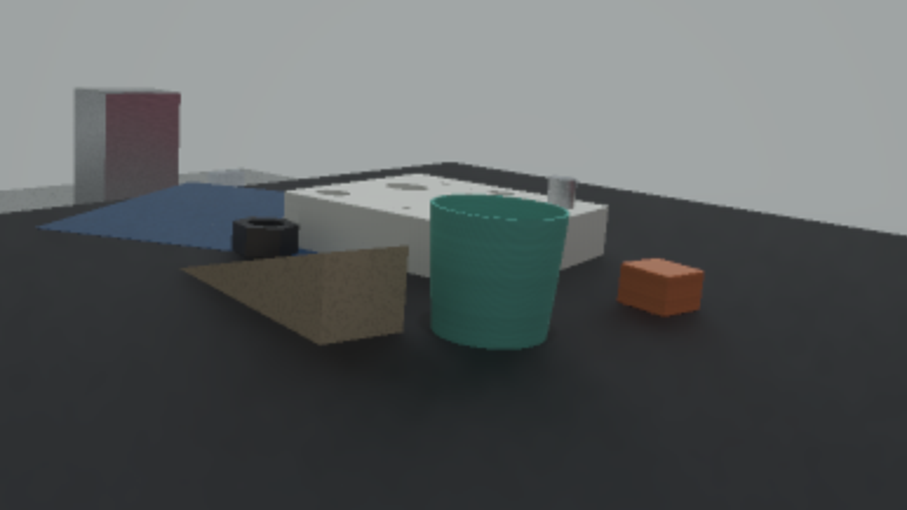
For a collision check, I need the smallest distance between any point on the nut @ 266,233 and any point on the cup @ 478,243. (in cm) 15.3
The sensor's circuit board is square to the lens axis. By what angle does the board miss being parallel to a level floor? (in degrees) 77
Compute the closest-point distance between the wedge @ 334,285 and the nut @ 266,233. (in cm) 0.9
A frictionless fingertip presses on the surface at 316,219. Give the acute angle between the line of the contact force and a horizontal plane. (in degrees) 0
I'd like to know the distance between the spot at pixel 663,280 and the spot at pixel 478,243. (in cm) 15.4
